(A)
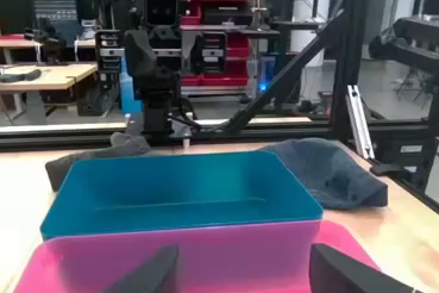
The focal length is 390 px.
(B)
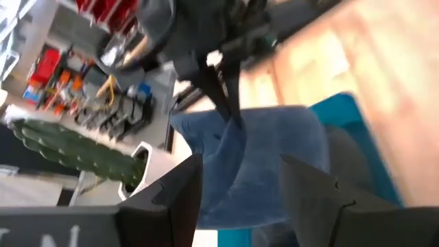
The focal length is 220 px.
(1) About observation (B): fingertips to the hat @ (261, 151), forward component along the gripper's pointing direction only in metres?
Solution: 0.110
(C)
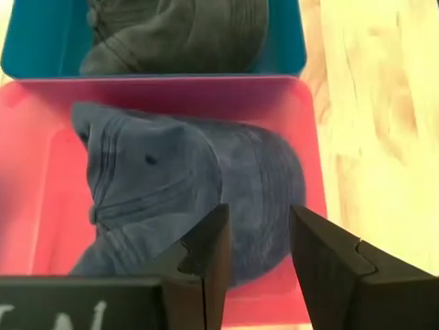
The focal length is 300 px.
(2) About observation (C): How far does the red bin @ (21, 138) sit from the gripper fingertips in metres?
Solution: 0.250
